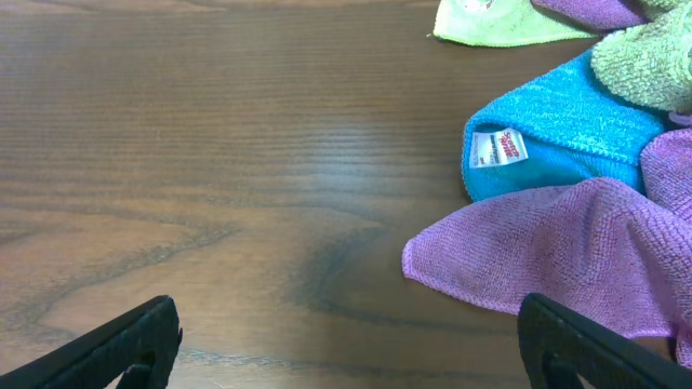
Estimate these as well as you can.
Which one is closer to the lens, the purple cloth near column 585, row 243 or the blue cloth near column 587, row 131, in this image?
The purple cloth

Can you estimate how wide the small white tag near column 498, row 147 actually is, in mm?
About 19 mm

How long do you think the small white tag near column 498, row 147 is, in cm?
About 2.7 cm

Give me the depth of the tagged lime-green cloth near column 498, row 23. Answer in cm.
About 23.6 cm

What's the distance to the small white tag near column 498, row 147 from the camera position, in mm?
About 198 mm

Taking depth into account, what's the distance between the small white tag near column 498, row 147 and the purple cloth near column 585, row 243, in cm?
About 7.3 cm

